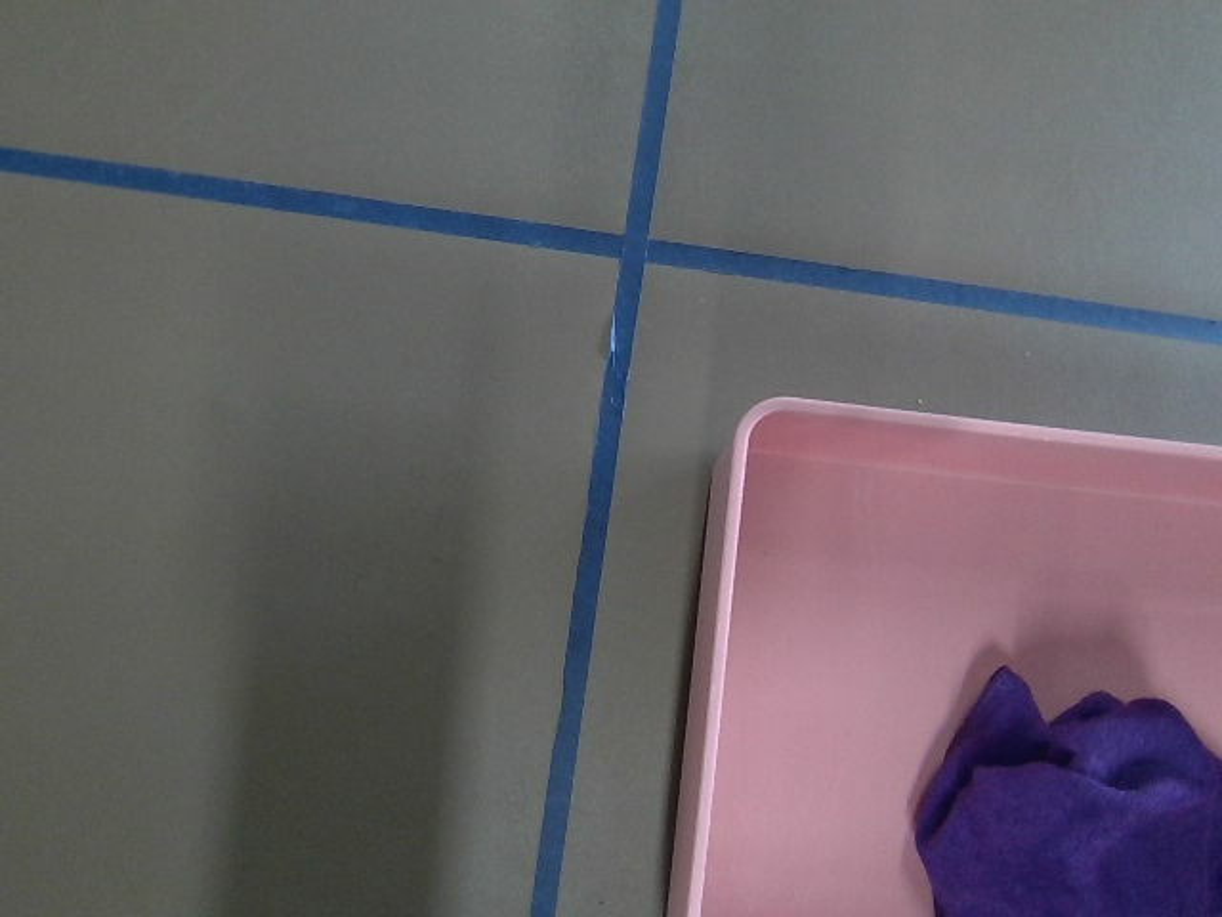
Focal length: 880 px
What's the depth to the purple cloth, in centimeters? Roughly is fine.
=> About 31 centimeters.
